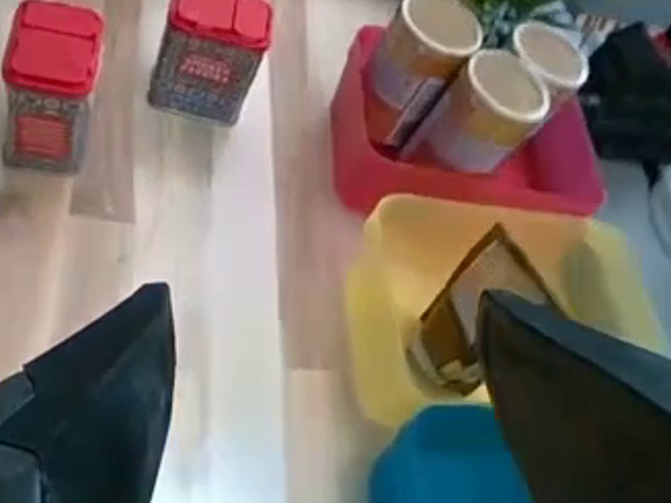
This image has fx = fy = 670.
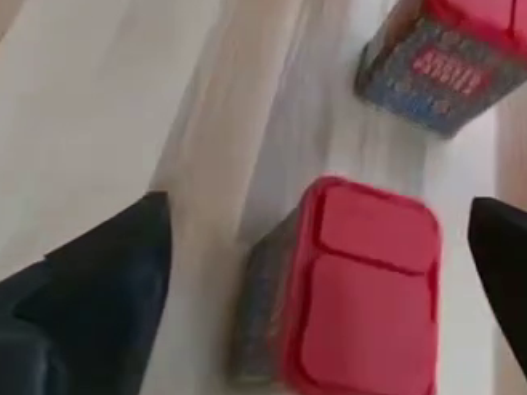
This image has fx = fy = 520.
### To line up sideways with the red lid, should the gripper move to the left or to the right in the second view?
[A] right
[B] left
A

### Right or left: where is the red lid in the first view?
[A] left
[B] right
A

